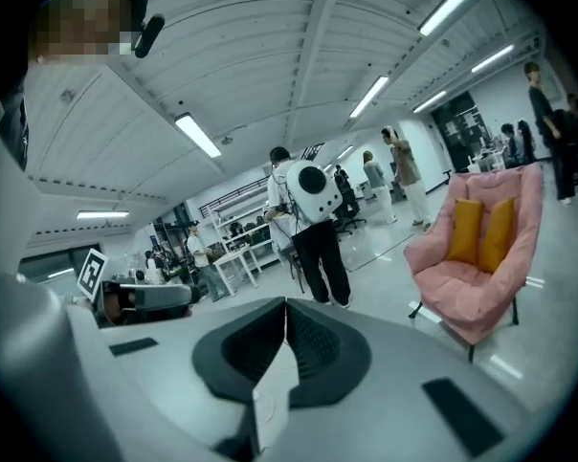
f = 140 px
Depth reading at the spot at pixel (282, 275)?
approx. 2.71 meters
Estimate how far the spot at pixel (282, 275) lies from the spot at pixel (166, 206) in the physical scene.
approx. 3.77 meters
how far away is the spot at pixel (256, 298) from the camera in this shot
approx. 2.17 meters
how far away is the spot at pixel (362, 243) from the camera in this shot
approx. 2.50 meters
Need depth of the spot at pixel (252, 294) from the camera.
approx. 2.40 meters
What's the range from the camera to the spot at pixel (166, 206)?
approx. 3.40 meters
Checking: how far is the spot at pixel (204, 172) from my camera right now?
approx. 3.07 meters
